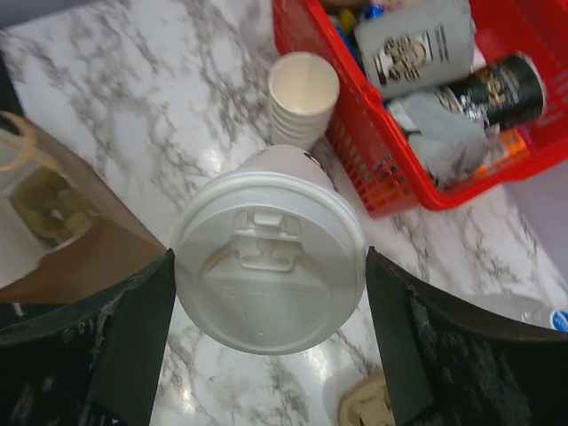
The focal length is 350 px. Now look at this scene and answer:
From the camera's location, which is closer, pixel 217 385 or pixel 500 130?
pixel 500 130

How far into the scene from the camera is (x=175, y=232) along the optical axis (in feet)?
0.47

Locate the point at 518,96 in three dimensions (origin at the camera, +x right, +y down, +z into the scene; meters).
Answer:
(0.301, -0.154, 0.446)

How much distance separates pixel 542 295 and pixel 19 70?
98.3cm

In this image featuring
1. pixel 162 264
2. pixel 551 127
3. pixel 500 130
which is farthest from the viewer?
pixel 551 127

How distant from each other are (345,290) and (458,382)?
74 mm

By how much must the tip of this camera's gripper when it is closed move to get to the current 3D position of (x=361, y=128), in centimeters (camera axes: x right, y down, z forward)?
(10.4, -13.2, 30.4)

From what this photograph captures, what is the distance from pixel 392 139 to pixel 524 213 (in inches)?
16.44

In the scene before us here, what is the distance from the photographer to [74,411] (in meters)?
0.07

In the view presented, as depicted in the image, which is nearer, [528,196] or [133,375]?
[133,375]

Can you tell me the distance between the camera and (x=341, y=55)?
38.9cm

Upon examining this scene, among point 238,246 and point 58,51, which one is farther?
point 58,51

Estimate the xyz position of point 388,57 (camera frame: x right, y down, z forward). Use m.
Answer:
(0.122, -0.188, 0.413)

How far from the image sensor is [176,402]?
19.62 inches

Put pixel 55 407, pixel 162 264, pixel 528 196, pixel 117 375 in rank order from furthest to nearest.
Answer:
pixel 528 196
pixel 162 264
pixel 117 375
pixel 55 407

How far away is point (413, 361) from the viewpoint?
9.6 cm

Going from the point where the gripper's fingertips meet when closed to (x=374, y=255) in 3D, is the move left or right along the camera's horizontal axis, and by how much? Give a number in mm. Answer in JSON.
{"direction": "right", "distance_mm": 41}

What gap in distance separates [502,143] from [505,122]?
0.07 metres

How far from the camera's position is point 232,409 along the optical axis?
0.50 meters

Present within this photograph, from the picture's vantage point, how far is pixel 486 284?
23.11 inches

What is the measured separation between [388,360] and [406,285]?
0.111 ft

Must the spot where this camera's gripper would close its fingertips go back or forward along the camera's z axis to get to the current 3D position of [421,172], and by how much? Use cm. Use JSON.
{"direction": "forward", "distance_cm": 20.5}

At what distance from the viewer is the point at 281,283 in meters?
0.14

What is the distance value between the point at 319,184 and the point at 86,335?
94 mm

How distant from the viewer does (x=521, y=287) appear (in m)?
0.59

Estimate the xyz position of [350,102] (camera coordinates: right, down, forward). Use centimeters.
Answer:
(8.2, -14.5, 44.9)

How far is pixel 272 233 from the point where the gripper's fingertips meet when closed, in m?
0.02
